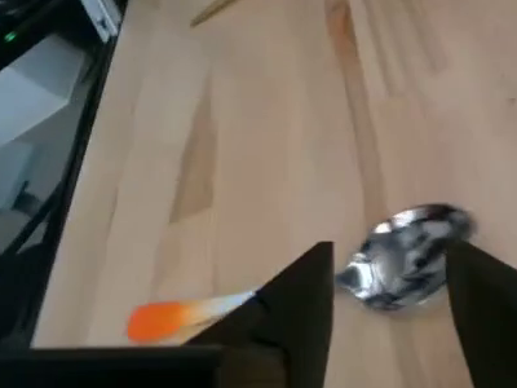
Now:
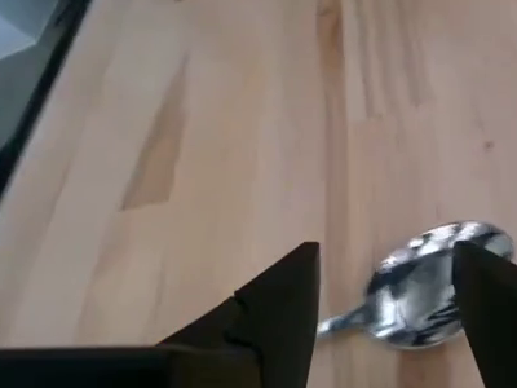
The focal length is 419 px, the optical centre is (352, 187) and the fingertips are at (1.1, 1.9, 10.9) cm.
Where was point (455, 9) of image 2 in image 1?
out of view
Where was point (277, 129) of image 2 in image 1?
[303, 125]
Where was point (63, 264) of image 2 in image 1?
[125, 280]
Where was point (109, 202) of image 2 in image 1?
[158, 219]
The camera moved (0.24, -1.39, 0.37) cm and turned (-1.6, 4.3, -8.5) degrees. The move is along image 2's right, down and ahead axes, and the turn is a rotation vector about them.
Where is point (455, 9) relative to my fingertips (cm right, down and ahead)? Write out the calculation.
Same point in image 1: out of view, so can't triangulate
Depth ≈ 20.3 cm
Right of the camera = (x − centre x) × depth ÷ focal length = (455 − 352) × 20.3 ÷ 419 = 5.0 cm
Down from the camera = (y − centre y) × depth ÷ focal length = (9 − 187) × 20.3 ÷ 419 = -8.6 cm
From the fingertips = (right, down, depth) − fingertips = (5.0, -8.6, 20.3) − (1.1, 1.9, 10.9) = (3.9, -10.5, 9.4) cm
If I closed now, would that point be between the fingertips? no
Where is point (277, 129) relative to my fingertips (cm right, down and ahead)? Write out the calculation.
Same point in image 1: (303, 125)
Lens distortion: small
Corrected for the turn = (303, 125) rotated by (1.6, -4.3, 8.5) degrees = (281, 103)
Shift in y = 103 − 129 = -26 px
Pixels from centre = 103 − 187 = -84 px
Depth = (focal length × move down − pixels from centre × move ahead) ÷ shift = (419 × (-1.39) − (-84) × 0.37) ÷ (-26) = (-582.41 − (-31.08)) ÷ (-26) = -551.33 ÷ (-26) = 21.2 cm
Right of the camera = (x − centre x) × depth ÷ focal length = (277 − 352) × 21.2 ÷ 419 = -3.8 cm
Down from the camera = (y − centre y) × depth ÷ focal length = (129 − 187) × 21.2 ÷ 419 = -2.9 cm
From the fingertips = (right, down, depth) − fingertips = (-3.8, -2.9, 21.2) − (1.1, 1.9, 10.9) = (-4.9, -4.8, 10.3) cm
If I closed now, would that point be between the fingertips? no
